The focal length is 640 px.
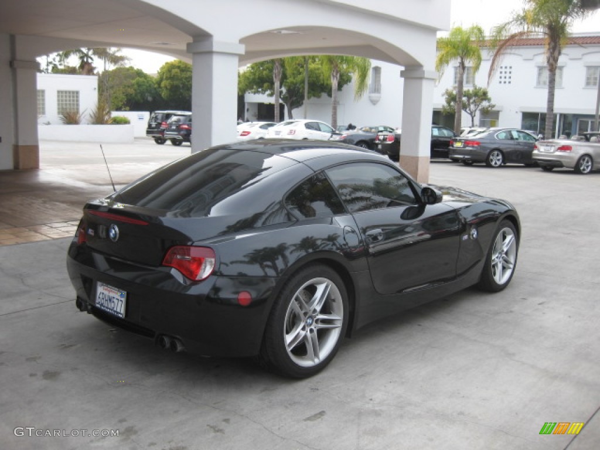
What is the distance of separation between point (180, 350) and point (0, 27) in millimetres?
12157

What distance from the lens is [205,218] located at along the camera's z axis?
4.02 m

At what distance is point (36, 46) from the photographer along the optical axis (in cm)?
1496

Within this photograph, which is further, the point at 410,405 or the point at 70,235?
the point at 70,235

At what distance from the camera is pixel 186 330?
3.83m

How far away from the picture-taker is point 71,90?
36562 mm

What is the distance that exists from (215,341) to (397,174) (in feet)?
7.47

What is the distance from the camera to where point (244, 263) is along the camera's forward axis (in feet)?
12.8

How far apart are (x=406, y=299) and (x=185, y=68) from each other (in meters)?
53.1

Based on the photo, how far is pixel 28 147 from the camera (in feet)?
51.2

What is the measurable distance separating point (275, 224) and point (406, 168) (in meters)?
11.3

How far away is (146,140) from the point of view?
121 feet

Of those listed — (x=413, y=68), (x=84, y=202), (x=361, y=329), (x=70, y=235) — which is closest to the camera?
(x=361, y=329)

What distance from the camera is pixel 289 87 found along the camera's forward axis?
4875 centimetres

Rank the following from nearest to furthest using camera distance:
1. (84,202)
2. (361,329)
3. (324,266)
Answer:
(324,266) < (361,329) < (84,202)

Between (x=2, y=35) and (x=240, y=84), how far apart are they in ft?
124

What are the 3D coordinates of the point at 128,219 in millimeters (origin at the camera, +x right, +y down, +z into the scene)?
(-1113, -36, 4168)

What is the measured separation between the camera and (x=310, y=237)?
4238 mm

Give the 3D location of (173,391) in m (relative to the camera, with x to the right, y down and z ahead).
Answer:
(-0.79, 1.04, 4.01)

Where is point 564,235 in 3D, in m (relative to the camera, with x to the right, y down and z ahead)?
(3.99, 0.15, 9.71)

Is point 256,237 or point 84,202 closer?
point 256,237

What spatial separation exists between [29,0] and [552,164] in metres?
16.5

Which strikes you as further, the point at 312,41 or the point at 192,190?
the point at 312,41
